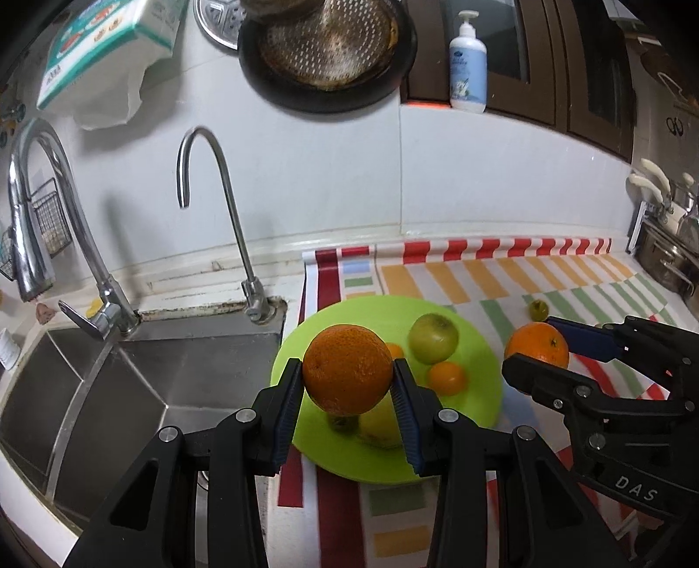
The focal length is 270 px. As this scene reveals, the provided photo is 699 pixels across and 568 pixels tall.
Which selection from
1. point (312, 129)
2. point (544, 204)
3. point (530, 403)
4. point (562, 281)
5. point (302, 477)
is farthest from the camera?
point (544, 204)

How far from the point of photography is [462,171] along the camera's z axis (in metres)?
0.35

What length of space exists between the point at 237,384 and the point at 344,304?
161mm

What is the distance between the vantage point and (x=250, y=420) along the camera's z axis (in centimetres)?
7.3

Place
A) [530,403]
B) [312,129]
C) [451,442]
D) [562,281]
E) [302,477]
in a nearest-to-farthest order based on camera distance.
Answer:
[451,442] → [302,477] → [530,403] → [312,129] → [562,281]

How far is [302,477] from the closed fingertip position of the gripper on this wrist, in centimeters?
12.6

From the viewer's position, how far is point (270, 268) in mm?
417

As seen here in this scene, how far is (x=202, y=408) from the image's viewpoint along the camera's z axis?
0.25 m

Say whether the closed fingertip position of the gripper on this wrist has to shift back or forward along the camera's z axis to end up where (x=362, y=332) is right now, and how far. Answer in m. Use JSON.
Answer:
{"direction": "back", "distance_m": 0.019}

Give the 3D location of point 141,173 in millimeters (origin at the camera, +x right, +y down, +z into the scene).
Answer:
(-328, -198, 303)

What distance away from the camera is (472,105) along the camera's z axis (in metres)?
0.30

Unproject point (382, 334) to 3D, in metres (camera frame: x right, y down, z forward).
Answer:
(0.039, 0.042, 0.294)

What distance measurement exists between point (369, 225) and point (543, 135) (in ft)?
1.19

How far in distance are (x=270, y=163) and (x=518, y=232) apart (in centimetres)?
44.0

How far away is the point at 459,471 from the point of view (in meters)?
0.05

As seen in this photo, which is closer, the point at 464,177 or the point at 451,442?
the point at 451,442

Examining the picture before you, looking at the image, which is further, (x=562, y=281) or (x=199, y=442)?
(x=562, y=281)

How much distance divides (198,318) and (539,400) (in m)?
0.42

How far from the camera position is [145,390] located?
27.0 centimetres

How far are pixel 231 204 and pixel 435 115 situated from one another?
30.0 centimetres

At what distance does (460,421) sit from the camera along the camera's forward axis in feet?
0.24

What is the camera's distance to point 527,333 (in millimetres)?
121

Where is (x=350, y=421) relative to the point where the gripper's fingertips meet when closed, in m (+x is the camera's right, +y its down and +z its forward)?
(0.003, 0.062, 0.062)

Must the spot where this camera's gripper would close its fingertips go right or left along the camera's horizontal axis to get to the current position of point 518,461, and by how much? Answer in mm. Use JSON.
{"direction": "right", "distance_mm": 48}

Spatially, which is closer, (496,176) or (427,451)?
(427,451)

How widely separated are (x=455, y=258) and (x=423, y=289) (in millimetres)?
108

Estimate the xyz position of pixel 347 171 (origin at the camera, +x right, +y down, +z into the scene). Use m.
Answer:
(0.002, -0.177, 0.351)
